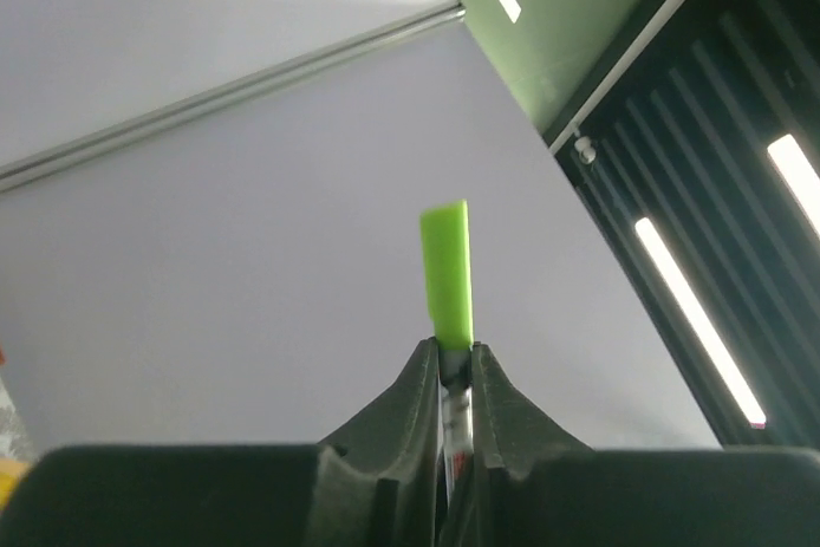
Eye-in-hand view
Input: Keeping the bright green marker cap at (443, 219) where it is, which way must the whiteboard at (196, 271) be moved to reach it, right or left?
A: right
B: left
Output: A
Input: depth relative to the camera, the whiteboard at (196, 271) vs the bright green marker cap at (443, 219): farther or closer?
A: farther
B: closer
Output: A
